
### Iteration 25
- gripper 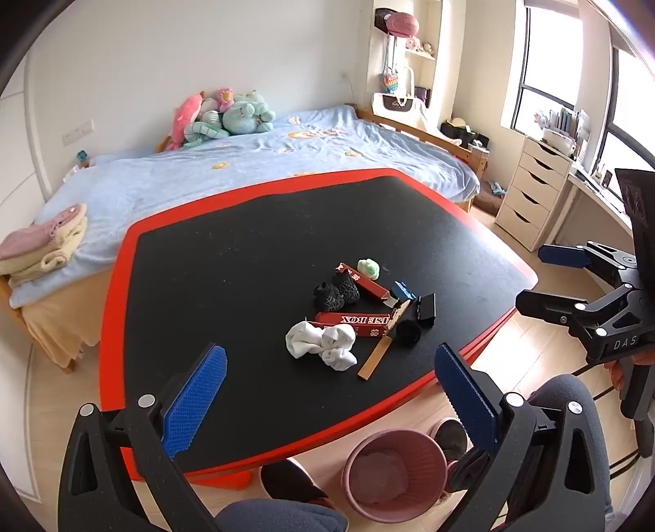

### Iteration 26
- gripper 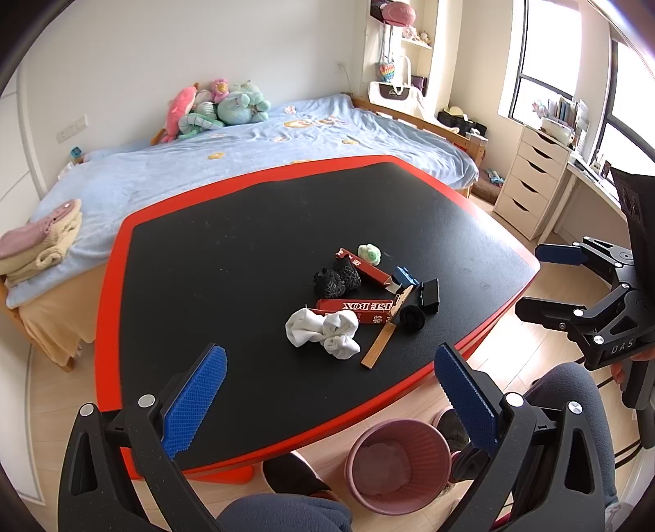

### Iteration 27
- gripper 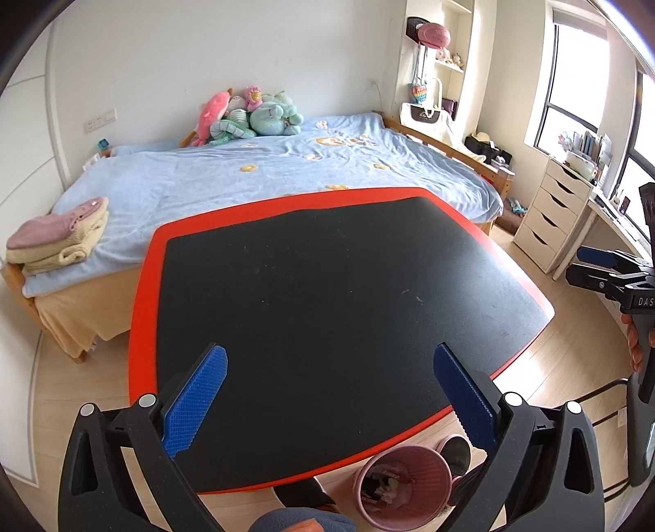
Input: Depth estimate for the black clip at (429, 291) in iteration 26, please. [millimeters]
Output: Looks like 301 mm.
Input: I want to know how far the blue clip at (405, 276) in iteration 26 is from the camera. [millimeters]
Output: Looks like 308 mm.
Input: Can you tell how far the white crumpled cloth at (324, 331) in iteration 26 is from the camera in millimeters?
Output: About 231 mm from the camera.
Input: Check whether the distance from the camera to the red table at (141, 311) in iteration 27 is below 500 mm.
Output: yes
